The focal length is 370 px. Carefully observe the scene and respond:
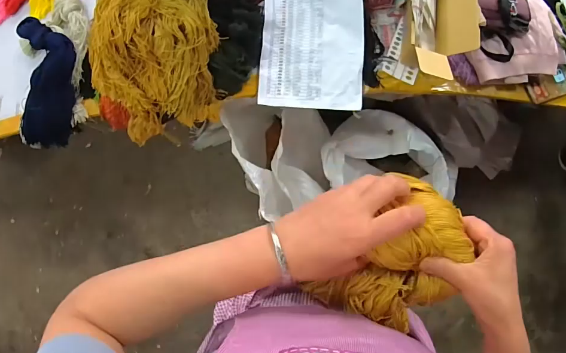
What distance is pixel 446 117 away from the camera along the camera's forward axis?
1.145 metres

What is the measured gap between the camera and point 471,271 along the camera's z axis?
12.40 inches

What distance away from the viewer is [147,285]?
29.6 cm

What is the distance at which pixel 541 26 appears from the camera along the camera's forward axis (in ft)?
2.176

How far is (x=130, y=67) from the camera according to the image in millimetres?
568

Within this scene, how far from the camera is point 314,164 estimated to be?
98.5cm

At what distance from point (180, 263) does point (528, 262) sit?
1608 mm

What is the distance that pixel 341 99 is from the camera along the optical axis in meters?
0.736

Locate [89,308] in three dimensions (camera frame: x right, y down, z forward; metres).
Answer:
(-0.176, 0.114, 0.283)

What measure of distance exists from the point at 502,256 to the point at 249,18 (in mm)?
597

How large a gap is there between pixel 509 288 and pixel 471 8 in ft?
1.848

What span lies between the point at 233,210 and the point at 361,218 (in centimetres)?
114.6

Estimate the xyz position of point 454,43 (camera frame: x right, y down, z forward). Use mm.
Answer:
(339, -279, 647)

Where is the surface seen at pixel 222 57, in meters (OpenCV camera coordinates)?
(-0.110, -0.221, 0.643)

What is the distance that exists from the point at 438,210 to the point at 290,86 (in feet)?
1.570

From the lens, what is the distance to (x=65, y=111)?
28.39 inches

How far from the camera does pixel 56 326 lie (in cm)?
27.6
